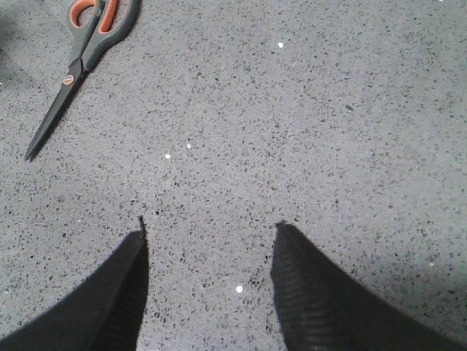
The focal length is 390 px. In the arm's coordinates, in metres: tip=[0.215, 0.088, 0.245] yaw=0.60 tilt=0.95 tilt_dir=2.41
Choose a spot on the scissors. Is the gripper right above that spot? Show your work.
Scissors: at (96, 36)
Where the gripper would land: (290, 321)
Offset right in the picture ≈ -0.146 m
Offset up in the picture ≈ 0.257 m
Picture right, in the arm's axes = (cos(yaw), sin(yaw)) = (cos(0.60), sin(0.60)) = (0.825, 0.565)
Picture up, in the arm's axes = (-sin(yaw), cos(yaw)) = (-0.565, 0.825)
Move = offset right × picture right + offset up × picture up = -0.146 × (0.825, 0.565) + 0.257 × (-0.565, 0.825) = (-0.266, 0.130) m
Goal = tip + move = (0.215, 0.088) + (-0.266, 0.130) = (-0.051, 0.218) m
Length of the move = √((-0.266)² + 0.130²) = 0.296 m
Lined up (within 0.02 m)? 0.296 ≥ 0.02, so no
